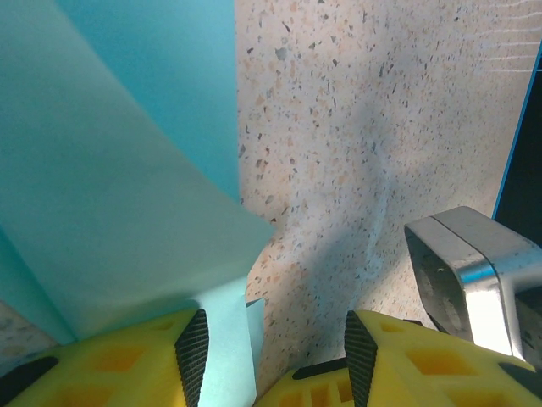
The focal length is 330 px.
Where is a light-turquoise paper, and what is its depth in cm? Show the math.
Position in the image: (124, 235)
Endpoints: (40, 285), (179, 152)
Span in the image = √((179 - 40)² + (285 - 152)²) = 192 px
True span ≈ 3.9 cm
Distance from the camera = focal length · true span / span in the image = 330 · 3.9 / 192 = 6.7 cm
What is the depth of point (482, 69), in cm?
24.4
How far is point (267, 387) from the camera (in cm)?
13.5
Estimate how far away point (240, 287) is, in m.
0.105
